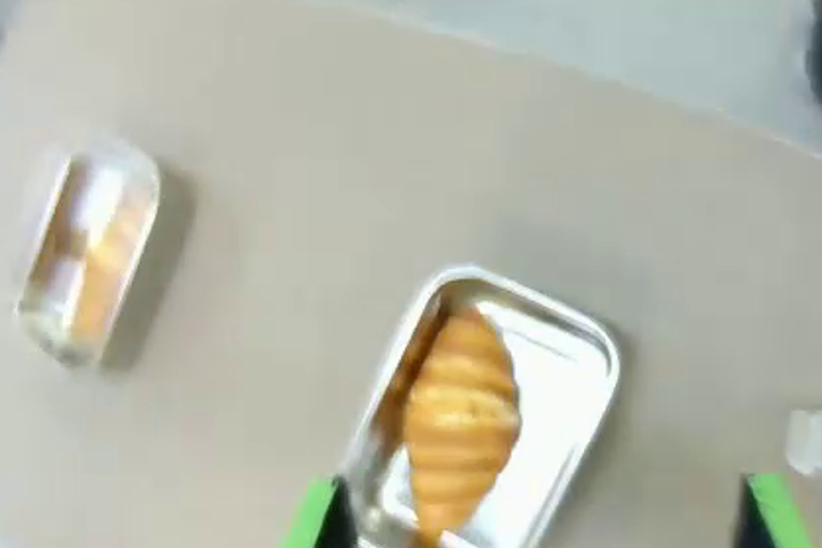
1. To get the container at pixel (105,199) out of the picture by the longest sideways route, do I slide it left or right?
Right
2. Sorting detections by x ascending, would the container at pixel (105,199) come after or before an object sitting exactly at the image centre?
Before
